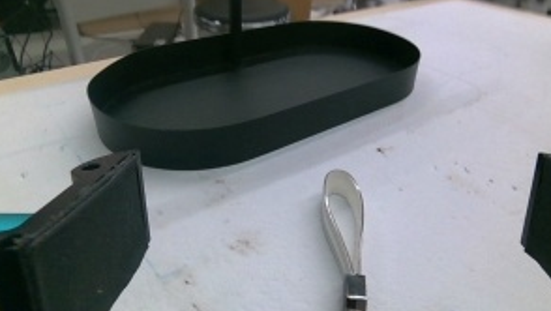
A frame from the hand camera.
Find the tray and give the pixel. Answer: (x=207, y=145)
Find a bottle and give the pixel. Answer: Not in frame.
